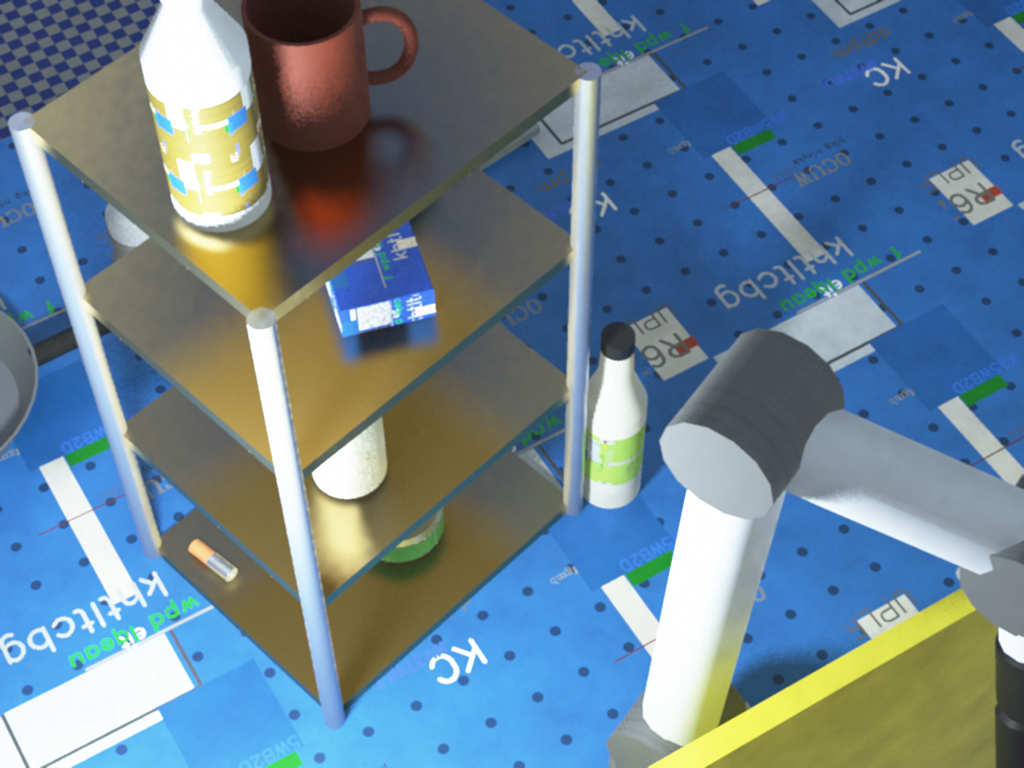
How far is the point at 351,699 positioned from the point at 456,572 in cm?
15.6

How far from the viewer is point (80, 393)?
189.3 cm

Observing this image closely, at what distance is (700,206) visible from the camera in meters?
2.03

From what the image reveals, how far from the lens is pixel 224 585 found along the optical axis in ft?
5.74

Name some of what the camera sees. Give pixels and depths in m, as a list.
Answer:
- battery (213,560): 1.748 m
- mug (318,74): 1.245 m

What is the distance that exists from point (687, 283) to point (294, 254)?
79.3cm

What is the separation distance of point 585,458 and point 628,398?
0.338 feet

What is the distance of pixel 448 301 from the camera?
146.4 centimetres

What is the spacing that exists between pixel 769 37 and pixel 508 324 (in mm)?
512

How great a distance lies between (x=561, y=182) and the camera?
6.741ft

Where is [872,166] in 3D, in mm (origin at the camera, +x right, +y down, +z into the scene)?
(391, -236, 2065)

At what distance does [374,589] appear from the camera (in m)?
1.75

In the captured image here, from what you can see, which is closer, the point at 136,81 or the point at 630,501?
the point at 136,81

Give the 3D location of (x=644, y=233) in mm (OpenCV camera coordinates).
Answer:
(140, -159, 2011)

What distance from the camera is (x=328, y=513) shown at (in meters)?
1.57

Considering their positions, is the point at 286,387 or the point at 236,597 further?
the point at 236,597

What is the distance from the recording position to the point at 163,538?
177.8 cm

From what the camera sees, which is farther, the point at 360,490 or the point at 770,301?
the point at 770,301
